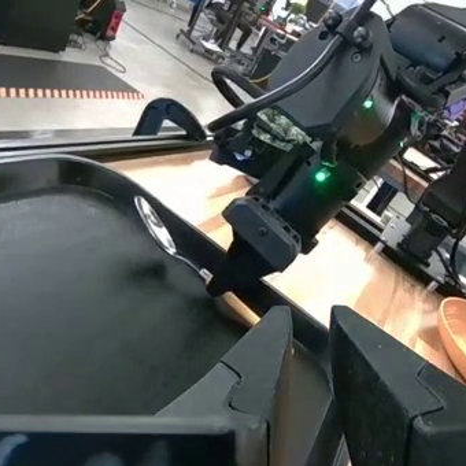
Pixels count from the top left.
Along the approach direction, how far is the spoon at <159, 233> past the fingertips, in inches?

That'd be 11.9 inches.

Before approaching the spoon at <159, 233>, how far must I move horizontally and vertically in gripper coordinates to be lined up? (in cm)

Move the gripper 12.0 centimeters left and 7.3 centimeters down.

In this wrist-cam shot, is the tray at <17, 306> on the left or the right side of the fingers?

Pretty sure it's left.

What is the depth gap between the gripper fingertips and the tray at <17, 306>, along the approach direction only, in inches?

Roughly 6.3 inches ahead of the tips.

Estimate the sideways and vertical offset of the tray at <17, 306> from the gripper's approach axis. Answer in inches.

To center the tray at <17, 306> on the tool axis, the gripper moves 7.0 inches left and 3.0 inches down.

